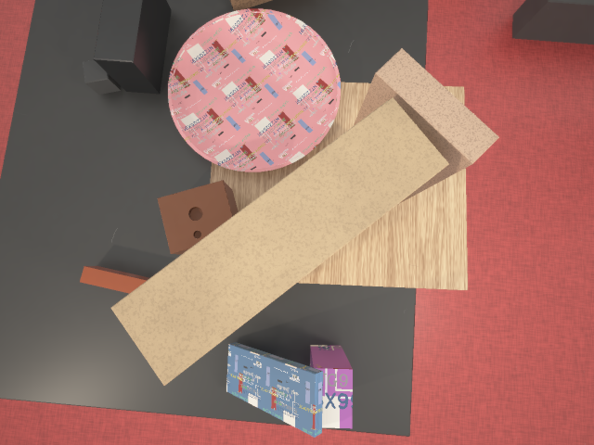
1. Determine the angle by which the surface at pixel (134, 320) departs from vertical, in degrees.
90
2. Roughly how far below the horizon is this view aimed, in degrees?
84
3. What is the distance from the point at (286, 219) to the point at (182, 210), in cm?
17.8
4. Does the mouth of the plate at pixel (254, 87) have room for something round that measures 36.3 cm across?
Nope.
